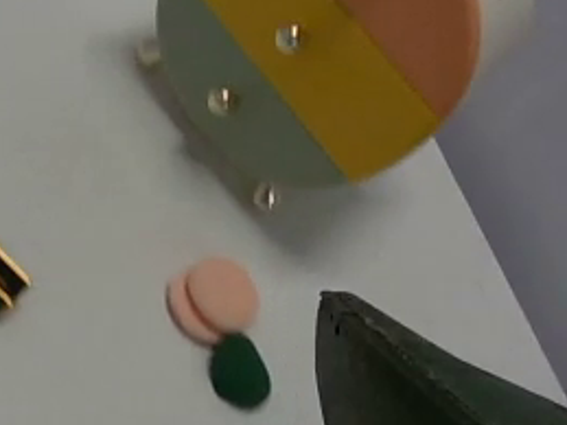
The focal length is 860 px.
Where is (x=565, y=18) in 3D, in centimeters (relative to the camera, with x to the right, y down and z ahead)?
(28.7, -20.2, 96.9)

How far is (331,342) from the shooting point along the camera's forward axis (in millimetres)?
142

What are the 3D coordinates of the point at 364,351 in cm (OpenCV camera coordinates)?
(1.1, 2.0, 12.5)

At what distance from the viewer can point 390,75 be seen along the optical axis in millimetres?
616

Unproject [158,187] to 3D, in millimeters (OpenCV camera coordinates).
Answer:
(-96, -19, 654)

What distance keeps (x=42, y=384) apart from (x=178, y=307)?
0.416 ft

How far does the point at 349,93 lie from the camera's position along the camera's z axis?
0.63 meters

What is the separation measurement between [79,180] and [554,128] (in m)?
0.56

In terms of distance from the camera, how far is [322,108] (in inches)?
25.32

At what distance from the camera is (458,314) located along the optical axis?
83.6cm

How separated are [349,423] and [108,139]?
53.8 cm

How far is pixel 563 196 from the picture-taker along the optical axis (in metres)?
0.96

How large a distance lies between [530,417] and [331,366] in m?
0.05

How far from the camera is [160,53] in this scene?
2.241ft

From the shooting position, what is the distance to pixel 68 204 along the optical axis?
0.58 meters

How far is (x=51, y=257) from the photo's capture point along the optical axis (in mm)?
549

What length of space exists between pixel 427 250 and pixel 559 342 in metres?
0.20
